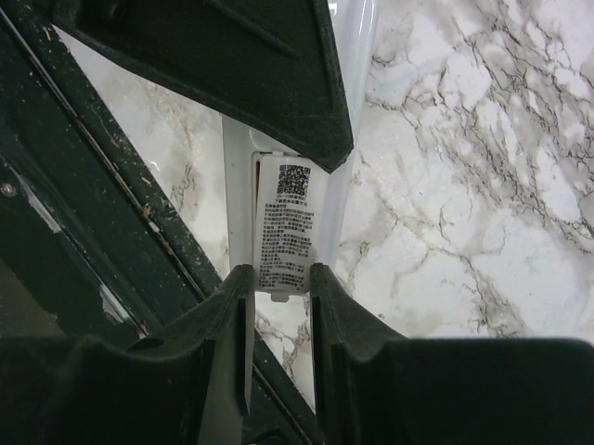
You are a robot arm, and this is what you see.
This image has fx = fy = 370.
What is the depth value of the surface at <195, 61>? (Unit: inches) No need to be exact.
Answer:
4 in
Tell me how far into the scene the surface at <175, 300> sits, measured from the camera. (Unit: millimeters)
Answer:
331 mm
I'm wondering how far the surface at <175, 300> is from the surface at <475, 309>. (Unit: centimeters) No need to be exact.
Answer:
28 cm
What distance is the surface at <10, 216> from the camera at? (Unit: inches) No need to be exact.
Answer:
12 in
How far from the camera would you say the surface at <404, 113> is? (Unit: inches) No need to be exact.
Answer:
11 in
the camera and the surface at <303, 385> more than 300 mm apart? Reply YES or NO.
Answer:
YES
